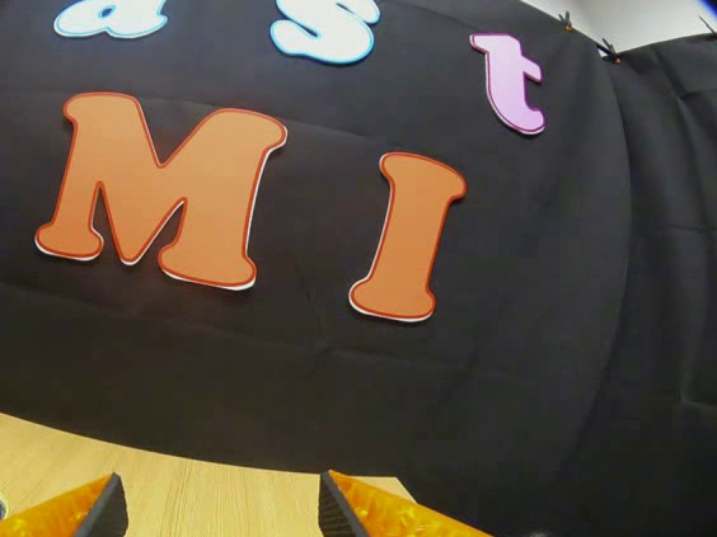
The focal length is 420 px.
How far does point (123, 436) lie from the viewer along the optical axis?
0.58 metres

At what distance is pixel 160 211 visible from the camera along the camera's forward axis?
0.55 m

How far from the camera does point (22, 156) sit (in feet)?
1.56

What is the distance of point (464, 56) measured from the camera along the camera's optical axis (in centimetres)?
72.9

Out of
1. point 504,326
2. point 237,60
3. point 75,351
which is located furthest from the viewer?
point 504,326

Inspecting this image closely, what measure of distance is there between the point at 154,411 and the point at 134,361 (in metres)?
0.11

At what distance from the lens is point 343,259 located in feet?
2.12

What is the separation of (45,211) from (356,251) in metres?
0.51

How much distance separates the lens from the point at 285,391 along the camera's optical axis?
642 mm

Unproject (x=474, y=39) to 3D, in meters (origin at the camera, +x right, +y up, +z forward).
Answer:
(0.303, 0.550, 0.736)

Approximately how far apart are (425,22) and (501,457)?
1.04 metres

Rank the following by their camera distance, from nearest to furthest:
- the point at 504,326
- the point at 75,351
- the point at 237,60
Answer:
1. the point at 75,351
2. the point at 237,60
3. the point at 504,326

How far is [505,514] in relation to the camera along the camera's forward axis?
2.695 ft

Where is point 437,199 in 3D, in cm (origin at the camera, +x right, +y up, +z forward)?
(14.4, 13.4, 69.9)

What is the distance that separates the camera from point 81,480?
0.44 m

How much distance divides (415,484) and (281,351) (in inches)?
18.11

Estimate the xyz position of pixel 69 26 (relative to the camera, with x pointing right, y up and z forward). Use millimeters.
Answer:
(-484, 563, 506)

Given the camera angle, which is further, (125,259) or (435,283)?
(435,283)

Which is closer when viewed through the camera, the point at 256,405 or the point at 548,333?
the point at 256,405

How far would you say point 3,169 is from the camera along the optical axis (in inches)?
18.25

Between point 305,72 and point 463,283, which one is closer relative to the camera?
point 305,72

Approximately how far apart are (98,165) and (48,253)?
7.07 inches

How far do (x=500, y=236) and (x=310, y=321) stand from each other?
1.312ft
